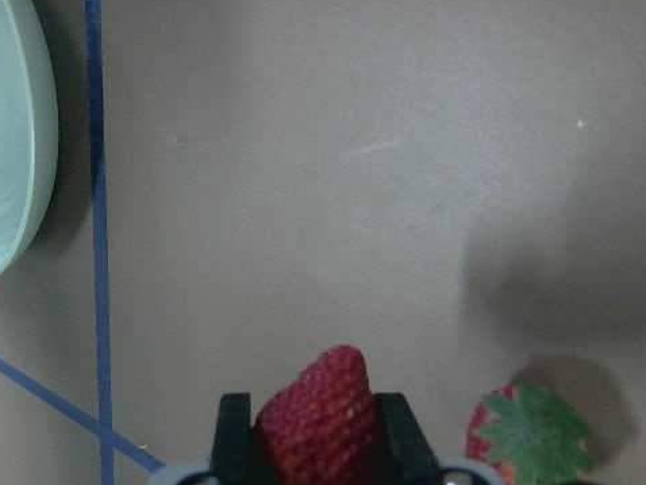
the strawberry seen at (x=319, y=470) camera distance:
127 mm
